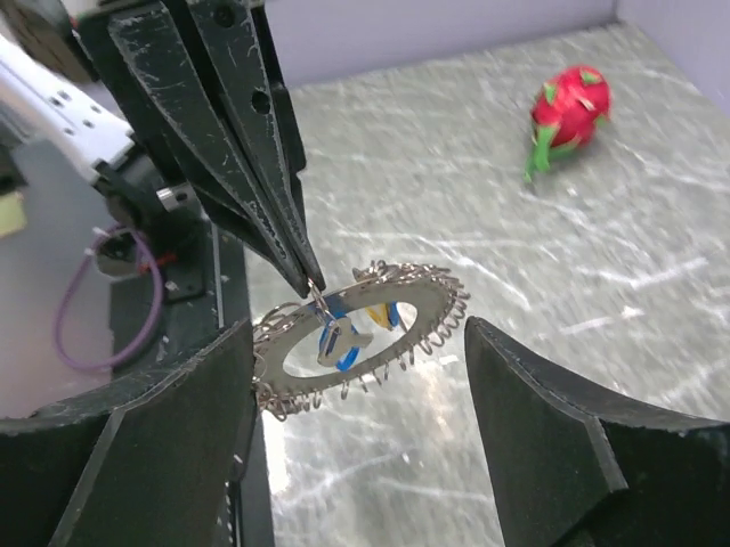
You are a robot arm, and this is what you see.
direct distance the surface at (687,318)–the surface at (556,463): 0.517 m.
the surface at (261,96) vs the surface at (687,318) farther: The surface at (687,318).
the surface at (479,516) camera range: 0.401 m.
